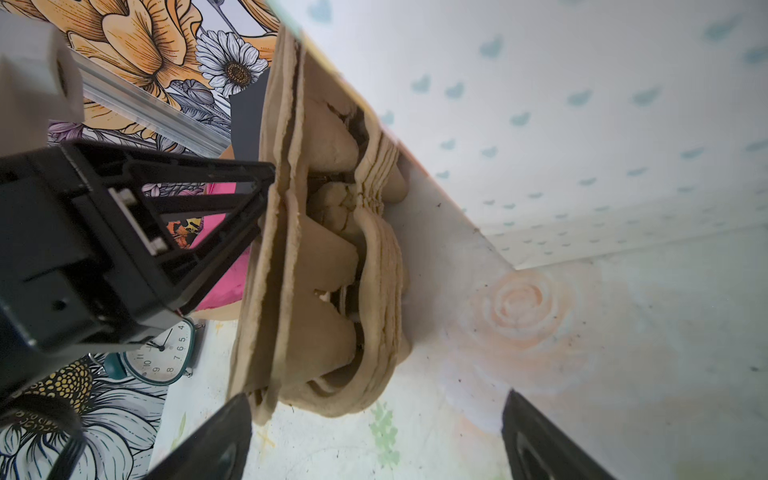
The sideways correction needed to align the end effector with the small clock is 11.4 inches to the left.
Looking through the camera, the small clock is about 14.5 inches away.
